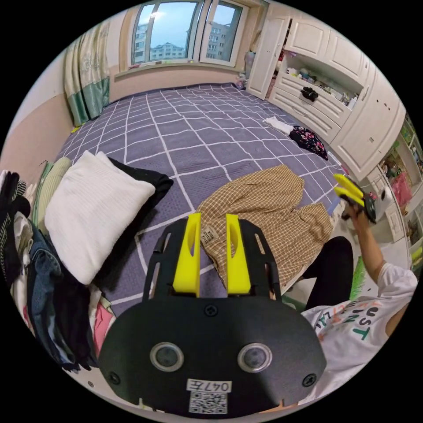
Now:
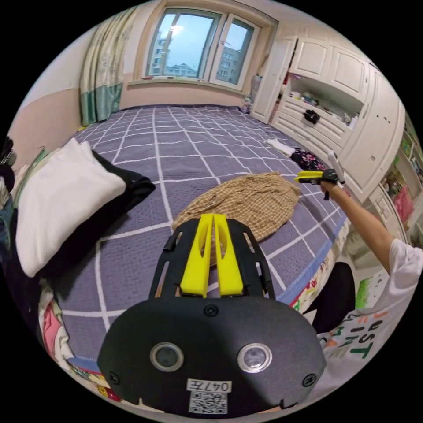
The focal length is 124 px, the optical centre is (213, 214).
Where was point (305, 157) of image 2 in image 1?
[304, 136]
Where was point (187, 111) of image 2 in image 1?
[181, 94]
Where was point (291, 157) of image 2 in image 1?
[289, 136]
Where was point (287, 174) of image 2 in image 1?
[286, 155]
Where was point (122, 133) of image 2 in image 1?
[121, 128]
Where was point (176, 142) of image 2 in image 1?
[179, 133]
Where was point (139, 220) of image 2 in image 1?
[167, 212]
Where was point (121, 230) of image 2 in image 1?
[154, 223]
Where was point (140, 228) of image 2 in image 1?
[169, 219]
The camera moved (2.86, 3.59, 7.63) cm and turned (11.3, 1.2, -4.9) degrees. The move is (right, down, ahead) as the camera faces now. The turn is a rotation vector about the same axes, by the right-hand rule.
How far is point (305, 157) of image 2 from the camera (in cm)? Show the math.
Same point in image 1: (304, 136)
Lens distortion: too large to triangulate
Depth ≈ 77.9 cm
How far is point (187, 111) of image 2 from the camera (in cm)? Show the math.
Same point in image 1: (181, 94)
Lens distortion: too large to triangulate
Depth ≈ 106.6 cm
